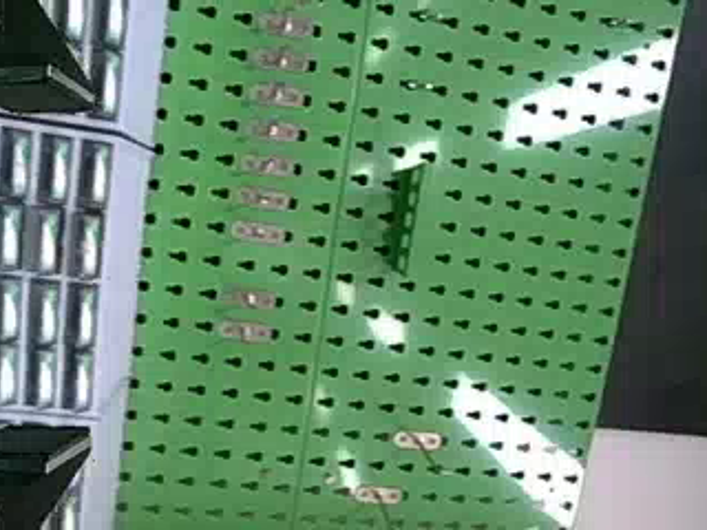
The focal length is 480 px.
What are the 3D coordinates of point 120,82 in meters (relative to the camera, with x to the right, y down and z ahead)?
(-0.255, -0.200, 0.503)

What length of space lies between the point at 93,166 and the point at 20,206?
0.090 metres

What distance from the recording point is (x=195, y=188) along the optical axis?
0.673m

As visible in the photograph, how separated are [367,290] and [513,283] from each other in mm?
237

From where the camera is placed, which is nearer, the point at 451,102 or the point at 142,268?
the point at 142,268

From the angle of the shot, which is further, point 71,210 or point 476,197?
point 476,197

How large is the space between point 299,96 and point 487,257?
1.242 ft

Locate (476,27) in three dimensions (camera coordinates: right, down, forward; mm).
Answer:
(184, -360, 737)

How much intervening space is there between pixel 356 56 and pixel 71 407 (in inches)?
23.67

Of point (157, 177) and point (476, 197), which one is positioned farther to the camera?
point (476, 197)

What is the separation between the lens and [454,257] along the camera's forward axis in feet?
2.489

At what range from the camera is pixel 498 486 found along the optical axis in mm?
822

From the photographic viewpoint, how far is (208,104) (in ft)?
2.183

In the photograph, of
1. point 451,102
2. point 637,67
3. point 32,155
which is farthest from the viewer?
point 637,67

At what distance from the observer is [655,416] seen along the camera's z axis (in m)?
0.955

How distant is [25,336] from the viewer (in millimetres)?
511

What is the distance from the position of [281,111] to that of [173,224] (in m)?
0.226

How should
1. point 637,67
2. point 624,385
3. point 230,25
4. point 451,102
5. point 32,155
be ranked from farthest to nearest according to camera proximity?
1. point 624,385
2. point 637,67
3. point 451,102
4. point 230,25
5. point 32,155

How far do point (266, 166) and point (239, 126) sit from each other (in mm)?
67

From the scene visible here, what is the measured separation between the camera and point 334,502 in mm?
769

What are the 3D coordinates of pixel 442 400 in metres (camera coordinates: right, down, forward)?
(0.143, 0.221, 0.784)

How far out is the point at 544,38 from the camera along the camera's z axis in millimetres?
751

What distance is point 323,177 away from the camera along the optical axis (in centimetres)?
73.0
